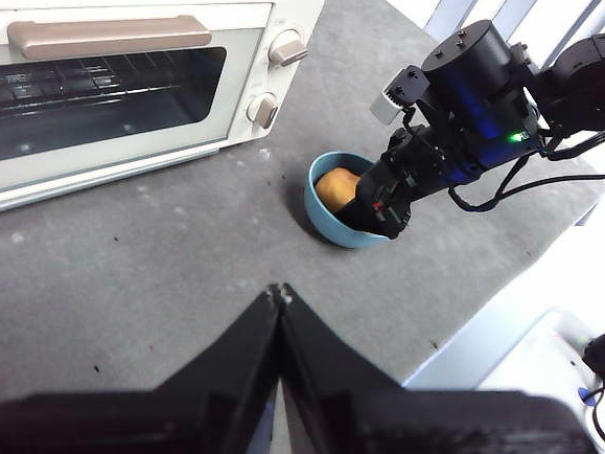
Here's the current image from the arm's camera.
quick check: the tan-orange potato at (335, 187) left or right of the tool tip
right
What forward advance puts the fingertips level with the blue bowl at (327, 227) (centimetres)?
35.2 cm
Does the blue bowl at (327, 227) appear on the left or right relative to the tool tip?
right
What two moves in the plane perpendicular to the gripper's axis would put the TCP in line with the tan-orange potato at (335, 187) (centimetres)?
6.1 cm right, 9.1 cm down
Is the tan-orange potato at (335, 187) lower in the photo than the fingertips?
no
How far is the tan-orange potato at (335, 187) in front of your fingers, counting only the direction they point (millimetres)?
378 mm
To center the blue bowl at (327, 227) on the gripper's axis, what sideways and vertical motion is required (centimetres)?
5.1 cm right, 12.7 cm down
